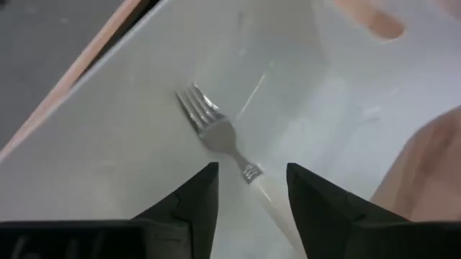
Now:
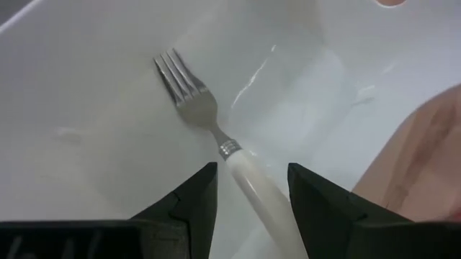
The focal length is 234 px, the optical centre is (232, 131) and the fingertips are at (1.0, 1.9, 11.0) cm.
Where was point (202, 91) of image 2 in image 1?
[221, 120]
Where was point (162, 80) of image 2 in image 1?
[184, 113]
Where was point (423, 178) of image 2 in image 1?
[428, 187]
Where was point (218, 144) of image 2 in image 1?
[241, 170]
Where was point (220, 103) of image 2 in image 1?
[237, 130]
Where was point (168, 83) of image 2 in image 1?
[190, 115]
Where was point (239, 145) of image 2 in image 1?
[260, 170]
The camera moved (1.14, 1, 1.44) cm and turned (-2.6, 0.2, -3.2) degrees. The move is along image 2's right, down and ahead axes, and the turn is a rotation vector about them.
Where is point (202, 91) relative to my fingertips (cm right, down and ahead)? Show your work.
Same point in image 1: (221, 120)
Lens distortion: small
Corrected for the turn = (221, 120) rotated by (2.6, -0.2, 3.2) degrees = (221, 109)
Parallax in x = 221 - 202 = 19 px
Pixels from centre = 221 - 232 = -11 px
Depth = (focal length × move right - pixels from centre × move ahead) / parallax = (234 × 1.14 - (-11) × 1.44) / 19 = (266.76 - (-15.84)) / 19 = 282.6 / 19 = 14.9 cm
Right of the camera = (x - centre x) × depth / focal length = (202 - 232) × 14.9 / 234 = -1.9 cm
Down from the camera = (y - centre y) × depth / focal length = (91 - 131) × 14.9 / 234 = -2.5 cm
From the fingertips = (right, down, depth) - fingertips = (-1.9, -2.5, 14.9) - (1.0, 1.9, 11.0) = (-2.9, -4.4, 3.9) cm
Between the fingers? no
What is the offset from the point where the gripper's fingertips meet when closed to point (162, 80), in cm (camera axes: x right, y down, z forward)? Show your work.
Same point in image 1: (184, 113)
Lens distortion: small
Corrected for the turn = (184, 113) rotated by (2.6, -0.2, 3.2) degrees = (184, 100)
Parallax in x = 184 - 162 = 22 px
Pixels from centre = 184 - 232 = -48 px
Depth = (focal length × move right - pixels from centre × move ahead) / parallax = (234 × 1.14 - (-48) × 1.44) / 22 = (266.76 - (-69.12)) / 22 = 335.88 / 22 = 15.3 cm
Right of the camera = (x - centre x) × depth / focal length = (162 - 232) × 15.3 / 234 = -4.6 cm
Down from the camera = (y - centre y) × depth / focal length = (80 - 131) × 15.3 / 234 = -3.3 cm
From the fingertips = (right, down, depth) - fingertips = (-4.6, -3.3, 15.3) - (1.0, 1.9, 11.0) = (-5.6, -5.2, 4.3) cm
Between the fingers? no
